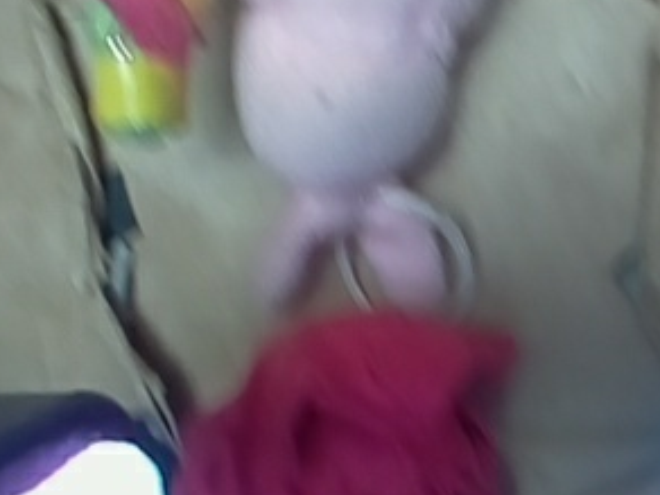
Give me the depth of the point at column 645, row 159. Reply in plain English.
5.0 inches or so.
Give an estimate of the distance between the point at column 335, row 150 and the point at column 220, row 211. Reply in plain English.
Roughly 1.7 inches in a straight line.
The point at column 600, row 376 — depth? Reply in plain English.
I'd say 5.4 inches.
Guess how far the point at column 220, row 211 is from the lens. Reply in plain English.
The point at column 220, row 211 sits about 5.7 inches away.
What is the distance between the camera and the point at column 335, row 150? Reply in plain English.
Around 4.4 inches.
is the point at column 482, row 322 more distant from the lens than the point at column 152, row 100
yes
